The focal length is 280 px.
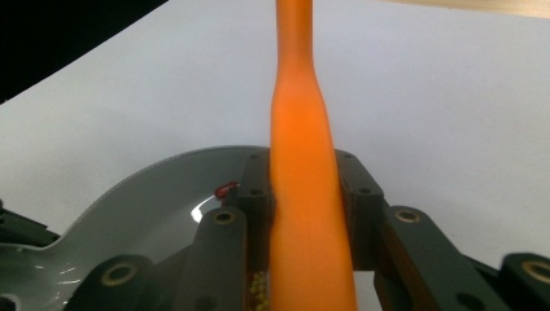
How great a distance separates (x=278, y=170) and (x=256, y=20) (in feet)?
1.040

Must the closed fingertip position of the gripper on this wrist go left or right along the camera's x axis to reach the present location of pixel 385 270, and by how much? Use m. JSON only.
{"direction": "right", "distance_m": 0.019}

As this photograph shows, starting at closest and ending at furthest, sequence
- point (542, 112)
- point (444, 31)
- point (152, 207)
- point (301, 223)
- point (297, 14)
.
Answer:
point (301, 223), point (297, 14), point (152, 207), point (542, 112), point (444, 31)

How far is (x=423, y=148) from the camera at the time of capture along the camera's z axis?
19.5 centimetres

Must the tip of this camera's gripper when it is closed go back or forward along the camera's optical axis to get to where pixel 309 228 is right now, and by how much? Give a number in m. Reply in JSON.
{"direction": "back", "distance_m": 0.032}

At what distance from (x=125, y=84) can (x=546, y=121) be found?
37.7cm

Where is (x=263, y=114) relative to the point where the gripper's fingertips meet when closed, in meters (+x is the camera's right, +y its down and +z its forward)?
(-0.018, -0.044, 0.131)

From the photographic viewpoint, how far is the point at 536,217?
15.5 centimetres

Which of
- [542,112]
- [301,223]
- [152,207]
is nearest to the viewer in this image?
[301,223]

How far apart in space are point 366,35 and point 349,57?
42mm

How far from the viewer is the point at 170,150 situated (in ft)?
0.767

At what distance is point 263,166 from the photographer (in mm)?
97

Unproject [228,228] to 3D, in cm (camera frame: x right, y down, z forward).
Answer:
(-1.1, 1.8, 6.8)

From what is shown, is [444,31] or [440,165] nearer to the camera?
[440,165]

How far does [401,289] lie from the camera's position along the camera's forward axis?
0.064m

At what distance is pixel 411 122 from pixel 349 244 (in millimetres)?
162

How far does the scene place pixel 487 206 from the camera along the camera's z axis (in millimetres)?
163

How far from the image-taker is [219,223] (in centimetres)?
7.0

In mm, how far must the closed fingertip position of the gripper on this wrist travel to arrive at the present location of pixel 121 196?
116

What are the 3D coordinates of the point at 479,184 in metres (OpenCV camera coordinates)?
(0.126, 0.018, 0.172)

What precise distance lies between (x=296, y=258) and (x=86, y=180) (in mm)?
221

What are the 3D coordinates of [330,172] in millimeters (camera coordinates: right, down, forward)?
(18, 6, 91)

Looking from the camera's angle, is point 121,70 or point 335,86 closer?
point 335,86

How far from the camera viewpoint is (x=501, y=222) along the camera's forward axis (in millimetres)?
156

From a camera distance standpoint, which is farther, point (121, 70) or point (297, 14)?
point (121, 70)

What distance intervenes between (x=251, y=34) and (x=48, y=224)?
0.274 meters

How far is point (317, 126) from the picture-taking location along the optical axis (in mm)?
104
